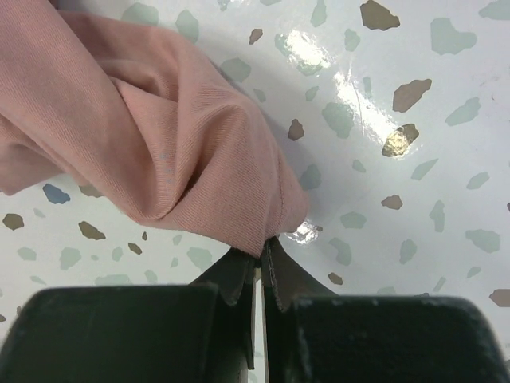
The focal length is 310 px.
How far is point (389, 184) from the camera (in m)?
0.171
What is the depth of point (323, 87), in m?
0.160
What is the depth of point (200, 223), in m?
0.112
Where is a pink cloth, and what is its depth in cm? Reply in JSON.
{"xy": [114, 104], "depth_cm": 13.3}
